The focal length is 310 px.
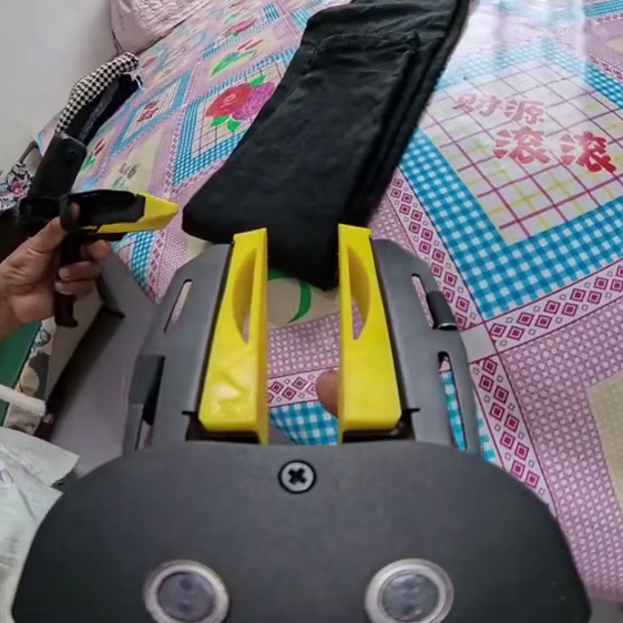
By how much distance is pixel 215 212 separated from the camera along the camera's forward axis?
0.291m

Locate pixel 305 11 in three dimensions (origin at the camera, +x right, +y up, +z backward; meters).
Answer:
(-0.010, 0.696, -0.510)

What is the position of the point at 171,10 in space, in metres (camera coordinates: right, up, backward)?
(-0.826, 1.676, -1.114)

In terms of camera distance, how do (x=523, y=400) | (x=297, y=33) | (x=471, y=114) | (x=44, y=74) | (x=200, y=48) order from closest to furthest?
(x=523, y=400) < (x=471, y=114) < (x=297, y=33) < (x=200, y=48) < (x=44, y=74)

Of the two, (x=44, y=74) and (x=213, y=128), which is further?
(x=44, y=74)

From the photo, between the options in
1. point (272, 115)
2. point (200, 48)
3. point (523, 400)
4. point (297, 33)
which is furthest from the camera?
point (200, 48)

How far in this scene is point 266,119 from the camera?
34.0cm

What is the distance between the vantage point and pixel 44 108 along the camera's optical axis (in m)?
1.270

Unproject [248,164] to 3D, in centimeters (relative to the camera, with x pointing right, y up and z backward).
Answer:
(-6.8, 15.5, -30.3)

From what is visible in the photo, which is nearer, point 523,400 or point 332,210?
point 523,400

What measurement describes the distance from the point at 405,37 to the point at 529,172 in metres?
0.235

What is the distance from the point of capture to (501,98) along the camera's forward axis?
224mm

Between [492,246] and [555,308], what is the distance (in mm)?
62

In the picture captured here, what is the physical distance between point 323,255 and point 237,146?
22.9 centimetres

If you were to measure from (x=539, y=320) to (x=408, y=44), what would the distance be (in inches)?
12.81

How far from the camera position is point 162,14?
1.110 metres

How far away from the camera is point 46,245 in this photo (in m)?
0.232

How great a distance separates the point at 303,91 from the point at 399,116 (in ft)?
0.487

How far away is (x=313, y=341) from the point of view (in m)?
0.234

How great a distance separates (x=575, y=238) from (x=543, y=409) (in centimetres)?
11.6

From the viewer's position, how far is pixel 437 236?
0.217 meters

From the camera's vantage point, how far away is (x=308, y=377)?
225mm

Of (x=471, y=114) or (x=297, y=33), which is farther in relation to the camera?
(x=297, y=33)
